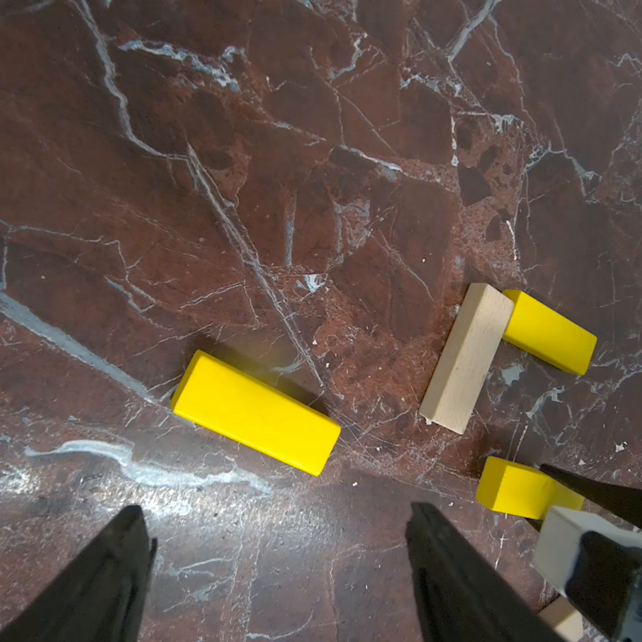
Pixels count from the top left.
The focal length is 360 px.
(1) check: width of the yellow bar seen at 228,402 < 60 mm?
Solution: yes
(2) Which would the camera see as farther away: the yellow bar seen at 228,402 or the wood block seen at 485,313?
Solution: the wood block
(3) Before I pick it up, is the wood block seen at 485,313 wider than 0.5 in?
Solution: yes
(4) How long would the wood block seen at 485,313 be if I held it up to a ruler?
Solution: 9 cm
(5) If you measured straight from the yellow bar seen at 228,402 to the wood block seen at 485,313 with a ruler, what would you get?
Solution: 17 cm
